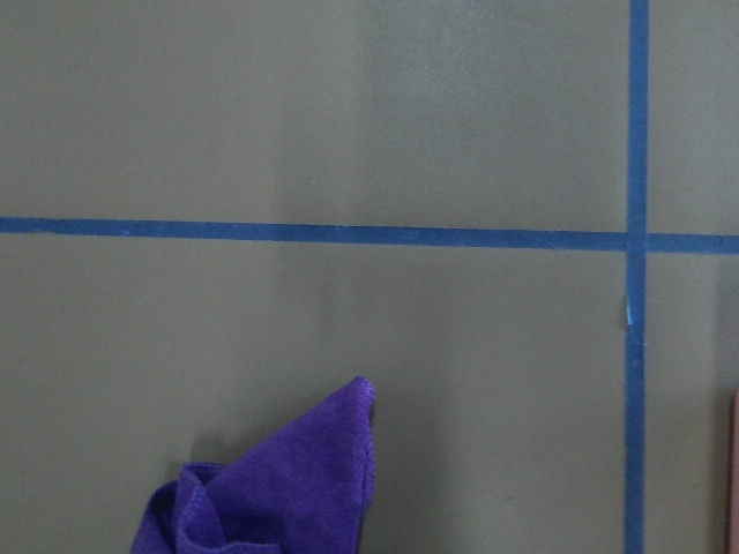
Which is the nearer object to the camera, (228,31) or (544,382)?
(544,382)

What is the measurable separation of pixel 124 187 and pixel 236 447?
16.6cm

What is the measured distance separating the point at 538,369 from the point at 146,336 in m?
0.222

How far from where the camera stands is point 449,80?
11.71 inches

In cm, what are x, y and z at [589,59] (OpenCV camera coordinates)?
(11.8, -11.7, 28.9)

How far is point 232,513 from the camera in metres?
0.273

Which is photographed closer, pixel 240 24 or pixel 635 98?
pixel 635 98

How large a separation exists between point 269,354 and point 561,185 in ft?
0.610

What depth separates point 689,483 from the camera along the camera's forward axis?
27.1 cm

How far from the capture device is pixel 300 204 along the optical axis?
0.304 m

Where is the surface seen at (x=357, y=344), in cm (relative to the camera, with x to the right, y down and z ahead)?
(-0.8, 3.8, 29.6)

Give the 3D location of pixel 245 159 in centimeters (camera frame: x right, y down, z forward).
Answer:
(-7.3, -6.7, 30.9)

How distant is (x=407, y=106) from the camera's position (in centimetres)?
29.9

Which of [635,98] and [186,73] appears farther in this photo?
[186,73]

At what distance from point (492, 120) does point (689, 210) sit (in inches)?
4.46

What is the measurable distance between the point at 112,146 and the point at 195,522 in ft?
0.715

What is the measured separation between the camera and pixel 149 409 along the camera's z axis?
0.309m

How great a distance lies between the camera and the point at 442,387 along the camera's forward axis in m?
0.289

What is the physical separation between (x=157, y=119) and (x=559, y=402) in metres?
0.279

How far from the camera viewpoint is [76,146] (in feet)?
1.055

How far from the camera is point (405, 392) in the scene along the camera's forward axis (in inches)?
11.49
